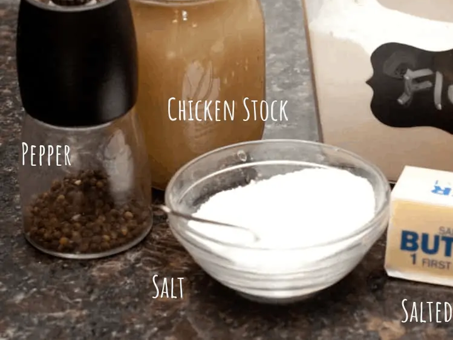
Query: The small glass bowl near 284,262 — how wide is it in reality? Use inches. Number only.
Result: 3.9
